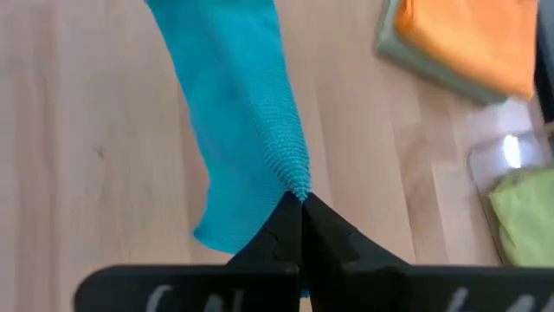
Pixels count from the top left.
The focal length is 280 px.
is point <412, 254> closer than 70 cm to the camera Yes
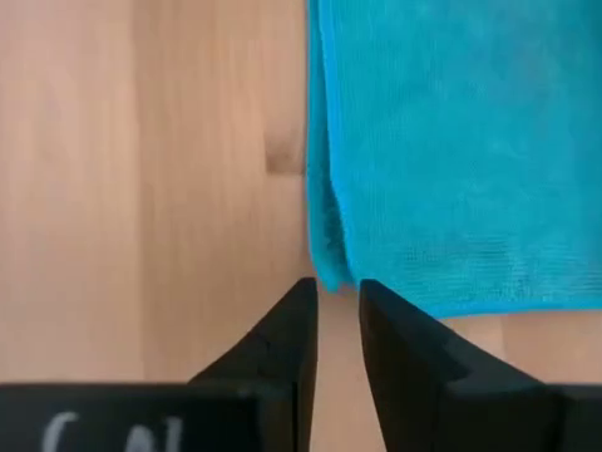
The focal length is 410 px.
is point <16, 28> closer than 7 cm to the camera No
